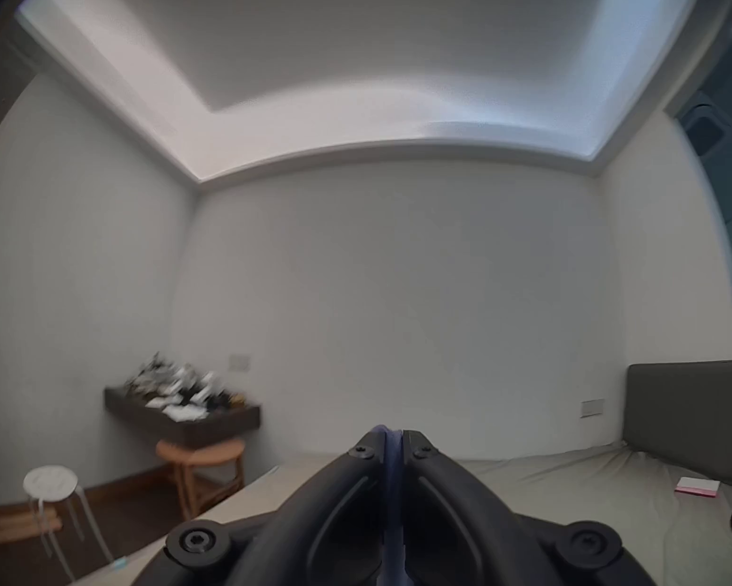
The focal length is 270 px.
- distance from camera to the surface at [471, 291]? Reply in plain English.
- Depth: 1.40 m.
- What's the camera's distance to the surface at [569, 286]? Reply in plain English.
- The surface at [569, 286] sits about 1.28 m away.
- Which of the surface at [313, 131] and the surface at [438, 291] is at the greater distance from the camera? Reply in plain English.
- The surface at [313, 131] is farther.
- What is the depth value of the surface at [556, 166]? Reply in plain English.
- It's 1.44 m away.
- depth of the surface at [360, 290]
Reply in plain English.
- Depth: 1.53 m.
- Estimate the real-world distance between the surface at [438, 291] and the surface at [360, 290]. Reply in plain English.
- It's about 0.44 m.
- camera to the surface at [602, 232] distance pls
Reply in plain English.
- Its depth is about 1.30 m.
